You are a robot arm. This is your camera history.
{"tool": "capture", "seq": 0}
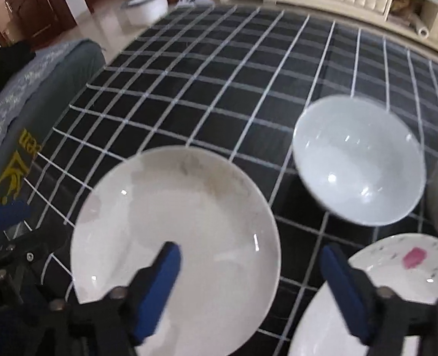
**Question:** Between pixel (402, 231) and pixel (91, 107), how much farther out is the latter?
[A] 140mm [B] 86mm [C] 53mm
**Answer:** A

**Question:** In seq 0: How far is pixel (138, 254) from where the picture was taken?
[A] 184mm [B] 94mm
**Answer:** A

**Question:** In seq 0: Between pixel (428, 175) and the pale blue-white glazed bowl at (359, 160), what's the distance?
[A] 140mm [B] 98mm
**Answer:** B

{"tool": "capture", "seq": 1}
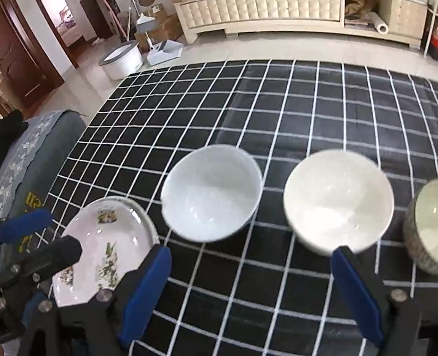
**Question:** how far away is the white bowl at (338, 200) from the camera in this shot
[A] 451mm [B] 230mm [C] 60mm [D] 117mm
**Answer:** B

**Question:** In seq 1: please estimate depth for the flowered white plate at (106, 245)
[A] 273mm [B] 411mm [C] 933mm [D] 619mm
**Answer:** A

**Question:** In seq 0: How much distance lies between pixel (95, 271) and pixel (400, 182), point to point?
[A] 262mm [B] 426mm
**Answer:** A

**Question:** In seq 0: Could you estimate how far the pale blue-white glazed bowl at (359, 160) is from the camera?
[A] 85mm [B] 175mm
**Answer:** B

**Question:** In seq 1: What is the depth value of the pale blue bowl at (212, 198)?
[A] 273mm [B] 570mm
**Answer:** A

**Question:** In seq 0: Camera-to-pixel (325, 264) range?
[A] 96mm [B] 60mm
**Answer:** A

